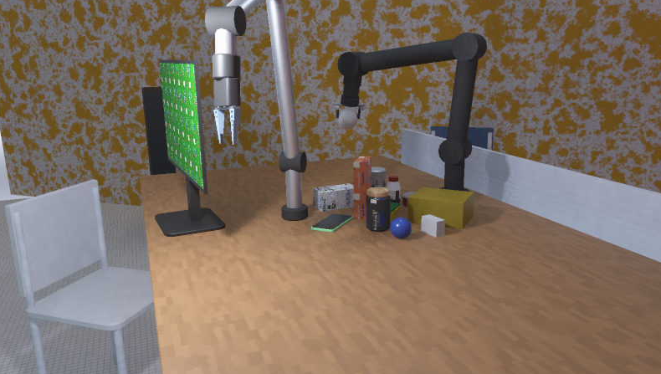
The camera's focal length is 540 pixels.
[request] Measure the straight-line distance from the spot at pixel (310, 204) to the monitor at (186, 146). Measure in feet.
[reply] 1.5 feet
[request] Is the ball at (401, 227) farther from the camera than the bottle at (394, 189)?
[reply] no
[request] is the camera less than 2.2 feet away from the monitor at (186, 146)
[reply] no
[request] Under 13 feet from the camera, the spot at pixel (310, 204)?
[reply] yes
